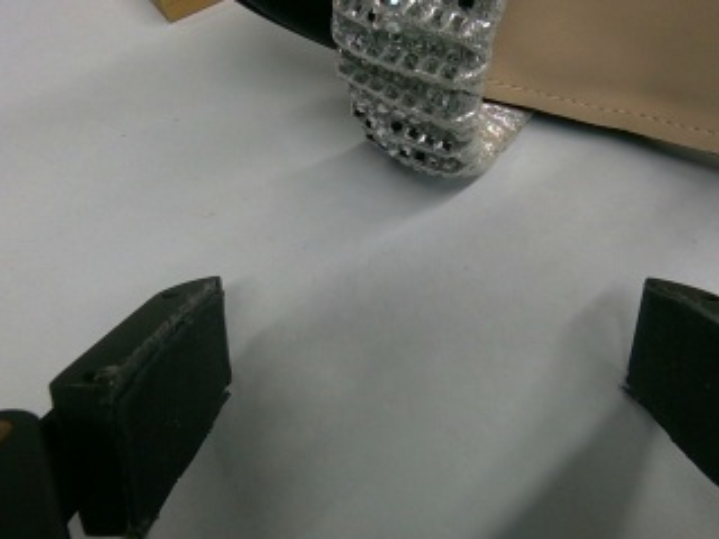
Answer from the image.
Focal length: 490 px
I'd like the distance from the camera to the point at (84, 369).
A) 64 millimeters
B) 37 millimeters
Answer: A
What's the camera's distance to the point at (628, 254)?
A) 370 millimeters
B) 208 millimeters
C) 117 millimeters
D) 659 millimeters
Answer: C
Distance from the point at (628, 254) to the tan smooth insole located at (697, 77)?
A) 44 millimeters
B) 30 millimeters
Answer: A
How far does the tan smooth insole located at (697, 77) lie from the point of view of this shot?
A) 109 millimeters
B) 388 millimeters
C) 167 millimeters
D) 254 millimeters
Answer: A
